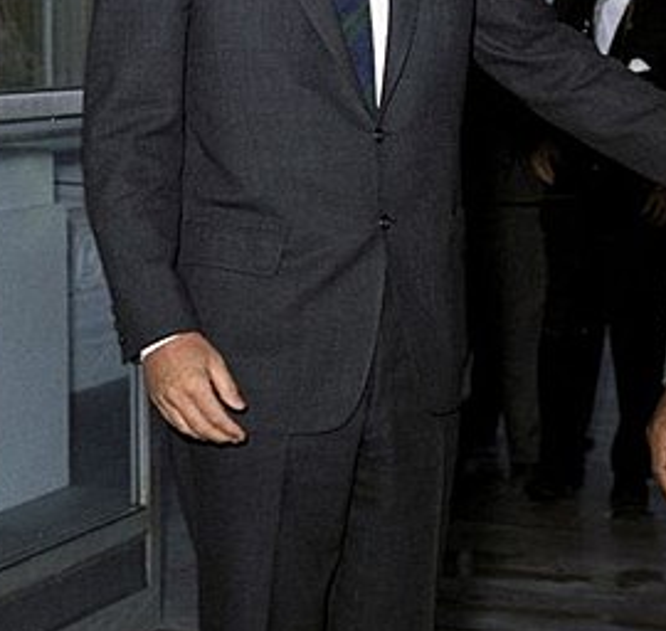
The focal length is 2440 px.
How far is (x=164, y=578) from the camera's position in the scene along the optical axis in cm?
584

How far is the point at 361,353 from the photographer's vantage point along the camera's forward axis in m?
3.21

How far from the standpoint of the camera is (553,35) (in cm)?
344

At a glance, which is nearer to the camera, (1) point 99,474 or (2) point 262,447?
(2) point 262,447

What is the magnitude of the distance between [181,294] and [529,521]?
3.87 metres

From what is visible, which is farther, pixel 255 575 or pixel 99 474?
pixel 99 474

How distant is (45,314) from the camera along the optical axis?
5.36 m

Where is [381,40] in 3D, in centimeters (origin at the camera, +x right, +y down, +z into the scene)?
(6, -37, 324)

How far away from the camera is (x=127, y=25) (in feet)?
10.4

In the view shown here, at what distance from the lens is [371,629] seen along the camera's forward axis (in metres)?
3.39

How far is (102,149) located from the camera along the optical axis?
125 inches

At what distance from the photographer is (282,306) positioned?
3192 millimetres

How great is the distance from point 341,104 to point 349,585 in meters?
0.68

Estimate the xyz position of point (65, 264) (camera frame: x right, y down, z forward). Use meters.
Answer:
(-0.59, -0.11, 5.43)

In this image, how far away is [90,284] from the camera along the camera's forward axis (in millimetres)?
5584

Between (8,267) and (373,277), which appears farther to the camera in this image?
(8,267)

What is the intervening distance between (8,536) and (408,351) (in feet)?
6.84

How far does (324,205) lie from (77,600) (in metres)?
2.26

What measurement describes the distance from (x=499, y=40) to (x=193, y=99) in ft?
1.64

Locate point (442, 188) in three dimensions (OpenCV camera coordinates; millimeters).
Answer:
(148, -172, 3297)

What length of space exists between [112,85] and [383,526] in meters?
0.71
